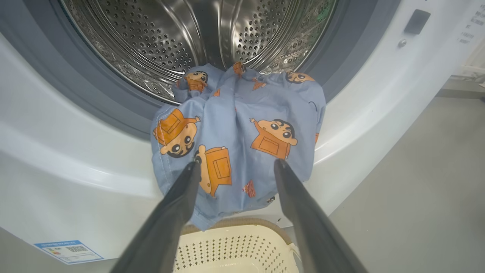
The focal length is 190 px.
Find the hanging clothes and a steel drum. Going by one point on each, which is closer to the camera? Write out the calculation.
Hanging clothes: at (235, 143), depth ≈ 19.5 cm
Steel drum: at (182, 41), depth ≈ 49.2 cm
Depths: 19.5 < 49.2
Closer to the camera: hanging clothes
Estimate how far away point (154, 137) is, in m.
0.19
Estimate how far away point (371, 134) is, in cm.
26.3
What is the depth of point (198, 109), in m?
0.20
